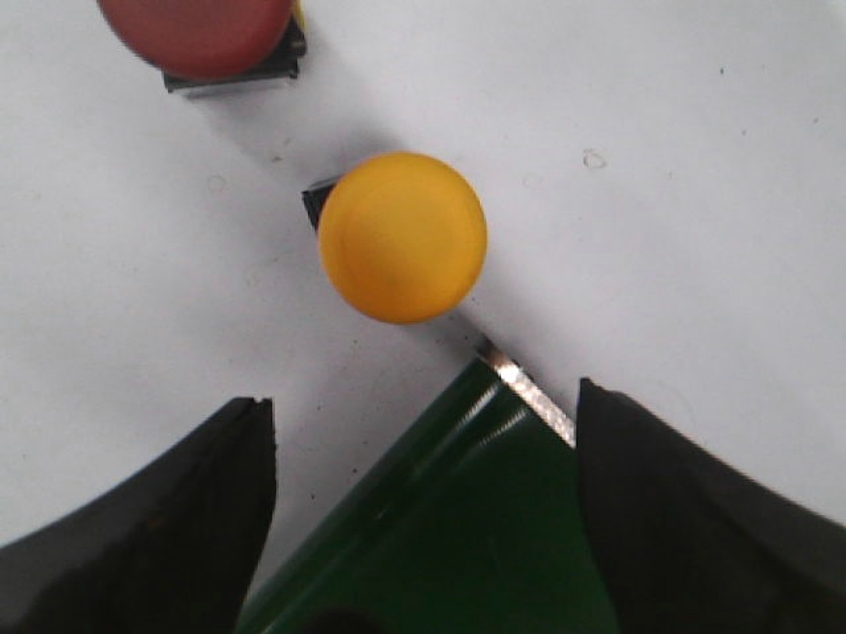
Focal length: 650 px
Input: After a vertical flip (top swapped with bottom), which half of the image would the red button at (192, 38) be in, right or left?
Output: left
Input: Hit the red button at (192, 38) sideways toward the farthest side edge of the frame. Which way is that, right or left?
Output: right
